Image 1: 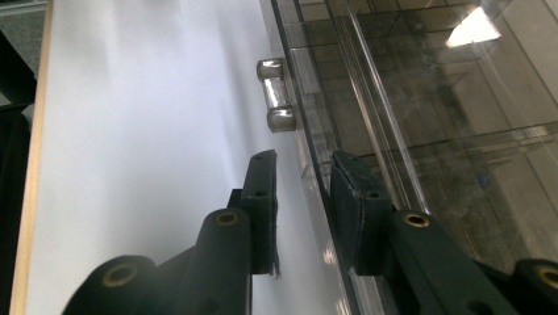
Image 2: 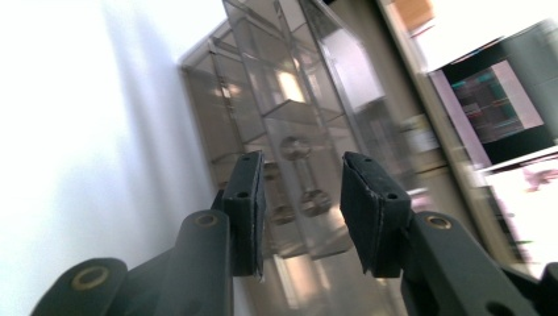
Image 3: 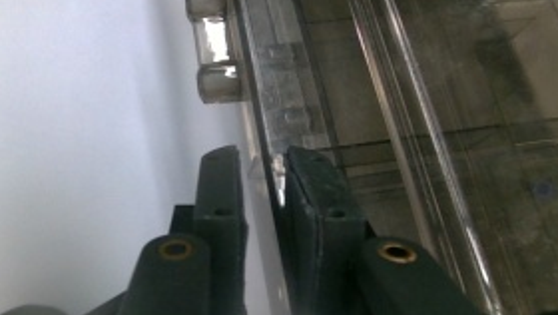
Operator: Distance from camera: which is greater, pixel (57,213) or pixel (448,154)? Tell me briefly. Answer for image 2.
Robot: It would be pixel (448,154).
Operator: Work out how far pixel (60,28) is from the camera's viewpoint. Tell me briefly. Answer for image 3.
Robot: 21 centimeters or so.
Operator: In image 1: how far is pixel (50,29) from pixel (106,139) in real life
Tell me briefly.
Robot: About 12 centimeters.
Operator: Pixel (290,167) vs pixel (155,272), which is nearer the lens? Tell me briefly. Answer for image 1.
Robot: Pixel (155,272) is closer.
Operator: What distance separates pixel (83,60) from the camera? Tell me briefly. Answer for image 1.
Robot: I'd estimate 23 centimeters.
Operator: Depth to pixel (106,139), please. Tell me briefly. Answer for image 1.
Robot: 21 centimeters or so.
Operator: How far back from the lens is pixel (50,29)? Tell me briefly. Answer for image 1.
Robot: I'd estimate 24 centimeters.
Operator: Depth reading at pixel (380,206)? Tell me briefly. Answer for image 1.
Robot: It's 7 centimeters away.
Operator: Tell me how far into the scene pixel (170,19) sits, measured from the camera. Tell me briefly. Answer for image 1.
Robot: About 25 centimeters from the camera.
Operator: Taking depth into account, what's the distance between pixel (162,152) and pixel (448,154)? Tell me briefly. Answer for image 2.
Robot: Best guess: 119 centimeters.
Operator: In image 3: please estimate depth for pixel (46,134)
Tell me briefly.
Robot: That's 19 centimeters.
